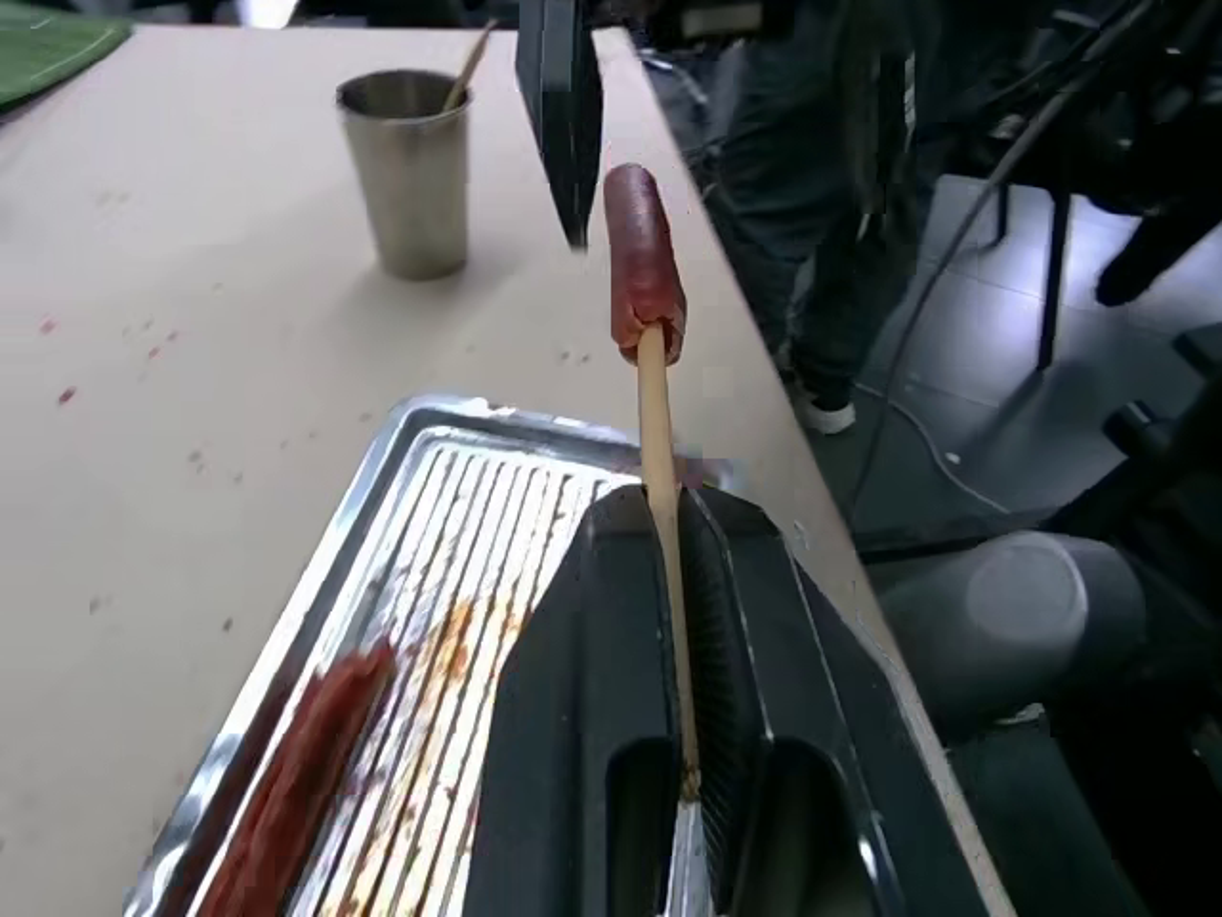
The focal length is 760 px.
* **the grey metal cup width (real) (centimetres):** 5.0
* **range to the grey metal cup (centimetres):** 35.0
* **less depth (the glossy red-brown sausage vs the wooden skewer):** wooden skewer
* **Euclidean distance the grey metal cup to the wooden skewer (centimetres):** 29.5
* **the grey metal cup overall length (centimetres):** 9.9
